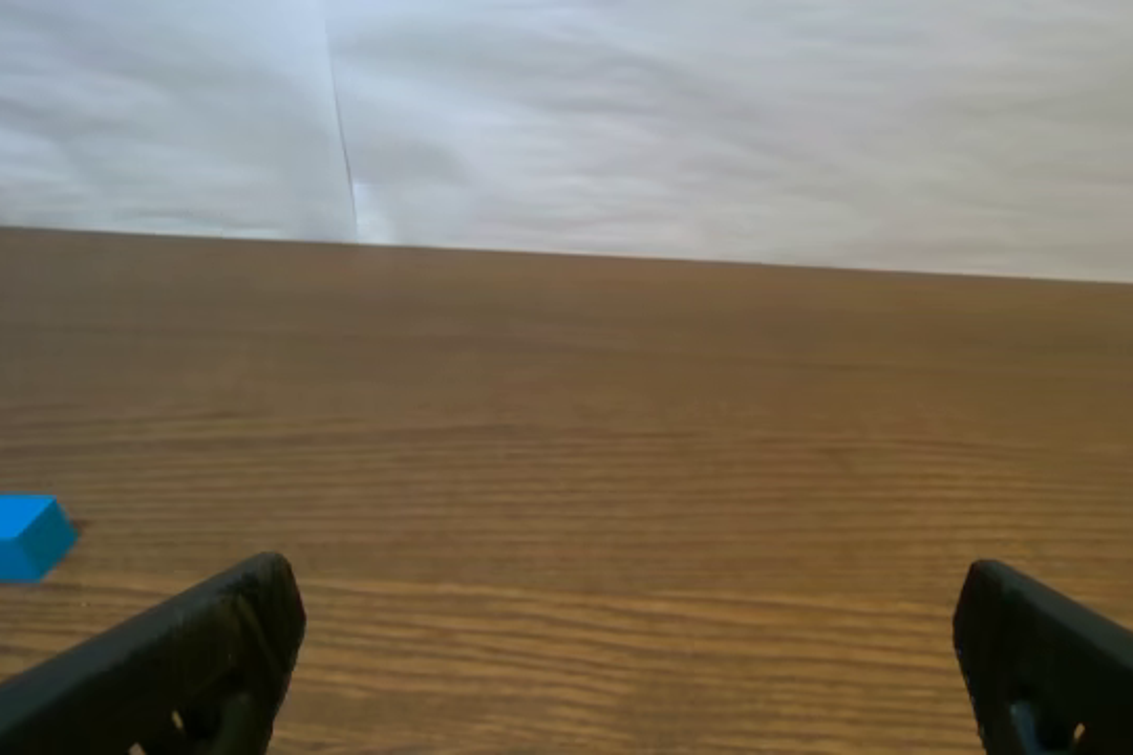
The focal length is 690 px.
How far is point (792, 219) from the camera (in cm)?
62.5
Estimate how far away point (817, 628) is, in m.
0.303
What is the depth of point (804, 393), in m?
0.466
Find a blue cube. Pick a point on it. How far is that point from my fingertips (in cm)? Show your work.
Where the fingertips would meet: at (626, 595), depth ≈ 9.9 cm
Blue cube: at (15, 533), depth ≈ 28.9 cm
Forward = object depth - fingertip depth = 28.9 - 9.9 = 19.0 cm
Right of the fingertips ≈ -25.8 cm
Down from the fingertips ≈ 3.3 cm
Distance = √(forward² + right² + down²) = √(19.0² + (-25.8)² + 3.3²) = 32.2 cm
